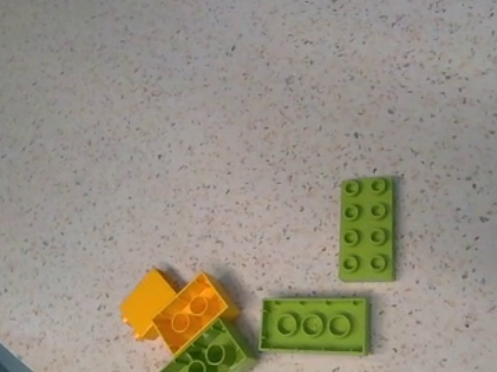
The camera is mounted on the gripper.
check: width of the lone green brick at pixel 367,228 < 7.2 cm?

Yes.

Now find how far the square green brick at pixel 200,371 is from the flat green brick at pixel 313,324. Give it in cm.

Around 7.8 cm.

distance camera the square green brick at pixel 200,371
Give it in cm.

Around 33.8 cm.

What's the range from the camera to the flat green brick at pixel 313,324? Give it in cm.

Around 32.0 cm.

